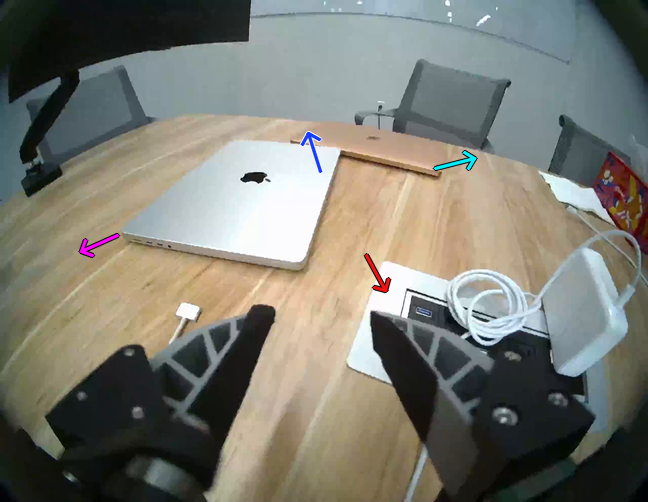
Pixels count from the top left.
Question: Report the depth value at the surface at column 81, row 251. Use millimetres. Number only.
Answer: 252

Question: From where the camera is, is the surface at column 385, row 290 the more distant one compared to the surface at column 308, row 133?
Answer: No.

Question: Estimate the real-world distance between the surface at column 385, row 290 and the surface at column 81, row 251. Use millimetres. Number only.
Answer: 355

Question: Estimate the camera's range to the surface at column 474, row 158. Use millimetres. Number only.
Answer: 524

